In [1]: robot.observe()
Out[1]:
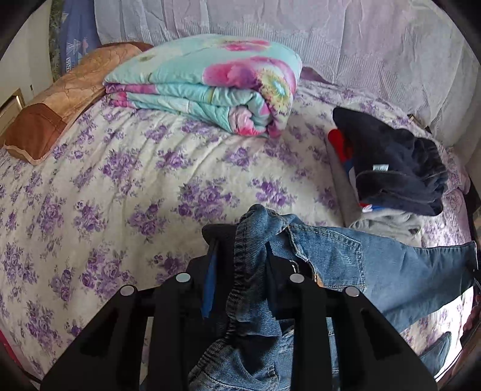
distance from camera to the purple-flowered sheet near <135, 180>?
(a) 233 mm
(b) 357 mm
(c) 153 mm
a
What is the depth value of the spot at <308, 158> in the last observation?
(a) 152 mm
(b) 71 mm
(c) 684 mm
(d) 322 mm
d
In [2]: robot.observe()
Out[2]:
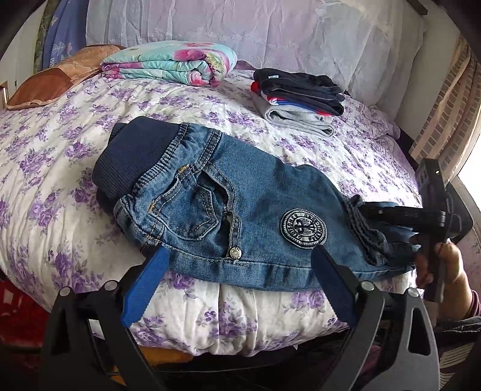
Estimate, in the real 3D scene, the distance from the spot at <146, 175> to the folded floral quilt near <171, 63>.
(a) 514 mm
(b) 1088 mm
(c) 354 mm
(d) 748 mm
a
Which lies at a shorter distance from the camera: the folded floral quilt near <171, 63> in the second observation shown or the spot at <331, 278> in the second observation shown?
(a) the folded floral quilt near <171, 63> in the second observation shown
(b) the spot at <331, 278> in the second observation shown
b
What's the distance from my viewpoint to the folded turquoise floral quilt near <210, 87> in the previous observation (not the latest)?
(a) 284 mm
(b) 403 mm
a
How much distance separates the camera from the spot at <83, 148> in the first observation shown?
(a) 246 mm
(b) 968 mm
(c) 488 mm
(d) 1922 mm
a
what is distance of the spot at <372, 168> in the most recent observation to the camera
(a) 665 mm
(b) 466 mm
b
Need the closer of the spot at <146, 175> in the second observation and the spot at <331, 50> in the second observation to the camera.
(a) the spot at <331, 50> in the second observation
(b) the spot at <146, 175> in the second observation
b
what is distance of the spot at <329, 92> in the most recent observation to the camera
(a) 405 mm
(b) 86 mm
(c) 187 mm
a
